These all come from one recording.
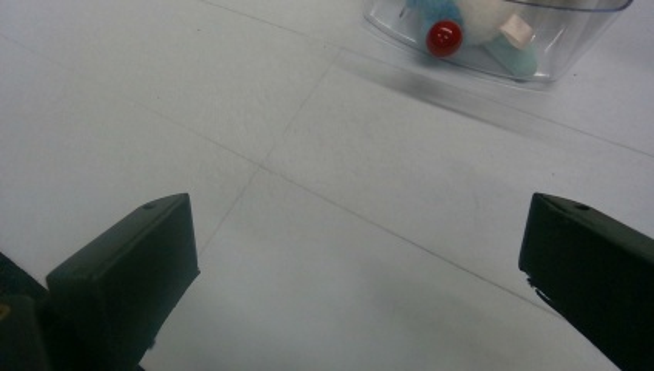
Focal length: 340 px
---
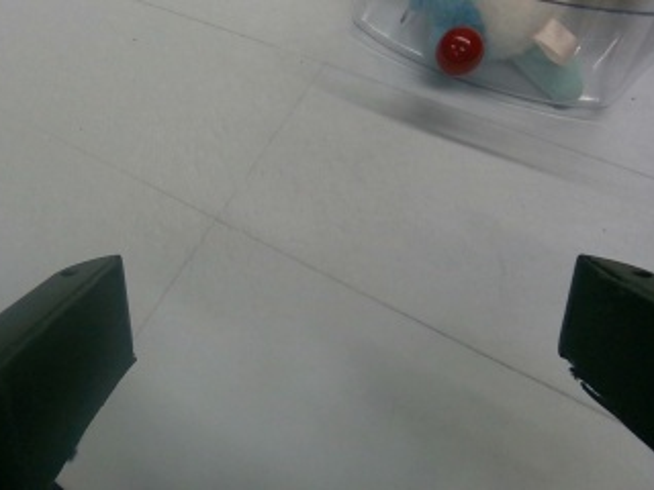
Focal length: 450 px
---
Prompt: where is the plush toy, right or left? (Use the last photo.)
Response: right

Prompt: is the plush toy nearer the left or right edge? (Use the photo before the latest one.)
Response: right

